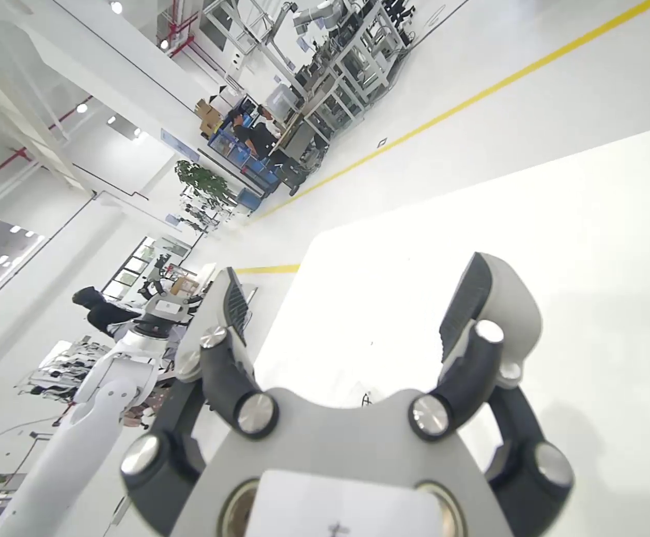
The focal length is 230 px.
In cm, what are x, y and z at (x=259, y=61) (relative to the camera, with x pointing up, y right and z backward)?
(471.1, -147.6, -504.2)

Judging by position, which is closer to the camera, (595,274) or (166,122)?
(595,274)

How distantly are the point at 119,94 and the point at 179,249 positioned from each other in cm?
351.8

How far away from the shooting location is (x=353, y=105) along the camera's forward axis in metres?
3.665

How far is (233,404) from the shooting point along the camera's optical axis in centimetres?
6.9

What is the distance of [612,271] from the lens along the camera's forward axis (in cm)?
25.4

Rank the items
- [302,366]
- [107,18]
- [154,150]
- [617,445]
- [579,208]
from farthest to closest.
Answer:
[154,150]
[107,18]
[302,366]
[579,208]
[617,445]

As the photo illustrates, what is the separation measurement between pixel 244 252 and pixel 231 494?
15.286 ft

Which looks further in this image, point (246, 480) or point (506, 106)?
point (506, 106)

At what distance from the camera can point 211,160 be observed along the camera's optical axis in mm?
4775

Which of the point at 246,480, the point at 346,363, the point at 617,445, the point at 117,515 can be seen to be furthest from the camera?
the point at 117,515

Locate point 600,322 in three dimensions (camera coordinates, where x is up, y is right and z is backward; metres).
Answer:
(-0.063, 0.329, -0.248)

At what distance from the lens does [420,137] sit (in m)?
2.006

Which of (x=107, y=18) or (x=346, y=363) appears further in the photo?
(x=107, y=18)

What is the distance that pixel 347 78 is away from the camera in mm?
3209

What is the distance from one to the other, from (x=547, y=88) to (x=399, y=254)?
1.749 metres

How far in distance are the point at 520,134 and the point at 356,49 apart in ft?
9.911

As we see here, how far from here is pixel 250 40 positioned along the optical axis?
347.3 cm

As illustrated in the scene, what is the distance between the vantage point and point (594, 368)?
0.239 meters

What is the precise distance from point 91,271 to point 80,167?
2.434 m

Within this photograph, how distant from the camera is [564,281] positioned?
0.946ft

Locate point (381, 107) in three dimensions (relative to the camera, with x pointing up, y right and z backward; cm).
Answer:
(233.1, 81.6, -306.7)

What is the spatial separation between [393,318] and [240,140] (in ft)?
16.187
